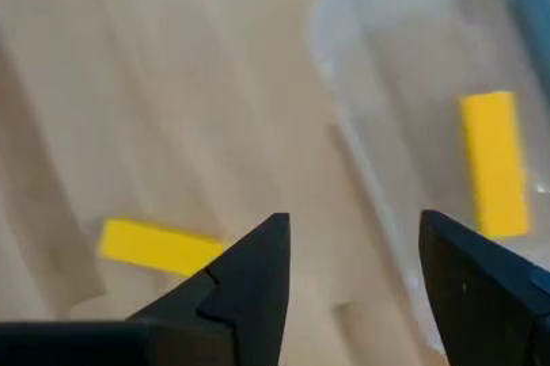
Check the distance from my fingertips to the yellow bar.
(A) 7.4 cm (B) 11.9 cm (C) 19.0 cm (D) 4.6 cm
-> C
